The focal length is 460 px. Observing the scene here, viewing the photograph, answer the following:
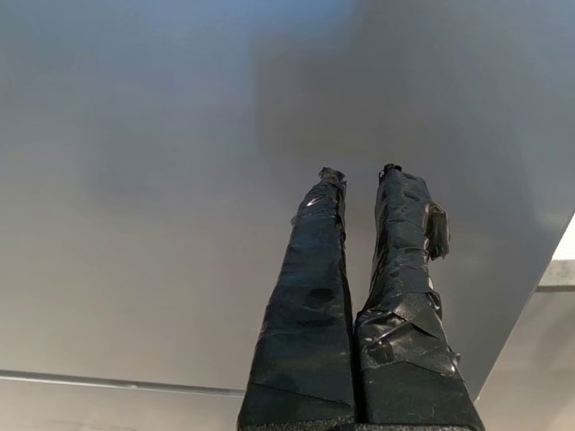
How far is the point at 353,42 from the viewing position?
165 mm

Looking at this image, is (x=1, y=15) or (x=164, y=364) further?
(x=164, y=364)

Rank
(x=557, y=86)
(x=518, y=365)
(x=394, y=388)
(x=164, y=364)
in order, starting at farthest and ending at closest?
(x=518, y=365) > (x=164, y=364) > (x=557, y=86) > (x=394, y=388)

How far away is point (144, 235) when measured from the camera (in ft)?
0.815

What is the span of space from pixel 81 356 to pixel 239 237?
0.204 metres

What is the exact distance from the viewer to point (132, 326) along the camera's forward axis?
1.035 ft

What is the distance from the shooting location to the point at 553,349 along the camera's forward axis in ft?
1.677

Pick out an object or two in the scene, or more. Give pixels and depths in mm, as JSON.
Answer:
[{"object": "plain grey cabinet panel", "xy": [127, 180], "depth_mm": 222}]

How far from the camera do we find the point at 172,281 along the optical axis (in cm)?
27.5

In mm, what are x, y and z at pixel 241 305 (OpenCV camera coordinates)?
(-29, 57, 286)

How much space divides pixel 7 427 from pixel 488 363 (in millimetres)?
502

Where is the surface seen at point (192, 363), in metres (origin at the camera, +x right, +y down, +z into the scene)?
(-0.072, 0.113, 0.346)

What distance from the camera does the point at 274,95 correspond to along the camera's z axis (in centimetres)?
18.2

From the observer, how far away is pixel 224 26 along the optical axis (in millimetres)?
166

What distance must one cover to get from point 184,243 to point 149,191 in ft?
0.125

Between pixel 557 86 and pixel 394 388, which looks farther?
pixel 557 86

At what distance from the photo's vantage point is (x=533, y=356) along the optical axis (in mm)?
527

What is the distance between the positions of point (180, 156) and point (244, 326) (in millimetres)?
139
